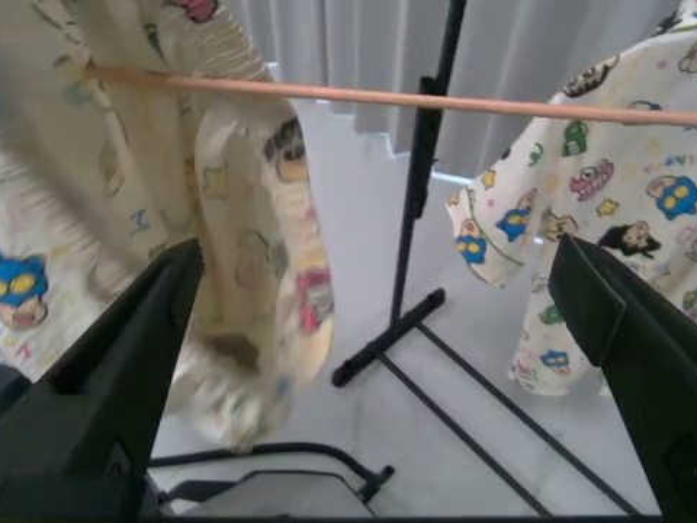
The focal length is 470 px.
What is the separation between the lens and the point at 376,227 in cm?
149.1

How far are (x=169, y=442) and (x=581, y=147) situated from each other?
103.2 centimetres

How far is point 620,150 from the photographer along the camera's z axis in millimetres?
442

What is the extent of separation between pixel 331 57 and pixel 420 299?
939mm

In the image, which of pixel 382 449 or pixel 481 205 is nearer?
pixel 481 205

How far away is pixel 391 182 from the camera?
5.278 ft

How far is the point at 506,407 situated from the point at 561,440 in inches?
5.44

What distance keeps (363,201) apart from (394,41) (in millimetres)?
501

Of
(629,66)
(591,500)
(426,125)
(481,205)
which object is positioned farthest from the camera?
(591,500)

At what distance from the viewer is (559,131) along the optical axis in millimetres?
428

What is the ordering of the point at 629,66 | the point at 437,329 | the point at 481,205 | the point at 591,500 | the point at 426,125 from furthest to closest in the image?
the point at 437,329
the point at 591,500
the point at 426,125
the point at 481,205
the point at 629,66

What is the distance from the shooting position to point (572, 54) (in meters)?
1.128

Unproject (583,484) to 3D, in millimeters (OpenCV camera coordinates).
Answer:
(515, 490, 1030)

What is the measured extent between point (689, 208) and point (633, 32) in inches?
28.56

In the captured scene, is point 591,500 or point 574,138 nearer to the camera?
point 574,138

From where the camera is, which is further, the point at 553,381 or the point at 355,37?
the point at 355,37

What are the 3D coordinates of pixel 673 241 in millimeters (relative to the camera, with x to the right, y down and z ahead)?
(354, -22, 514)

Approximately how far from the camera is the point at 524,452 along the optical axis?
1073 mm

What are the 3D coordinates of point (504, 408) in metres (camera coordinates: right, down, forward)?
(0.375, 0.355, 1.135)

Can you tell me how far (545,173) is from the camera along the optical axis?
461 millimetres

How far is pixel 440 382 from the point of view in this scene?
1176 millimetres

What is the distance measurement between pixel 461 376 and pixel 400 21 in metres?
1.027

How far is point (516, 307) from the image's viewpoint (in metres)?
1.312
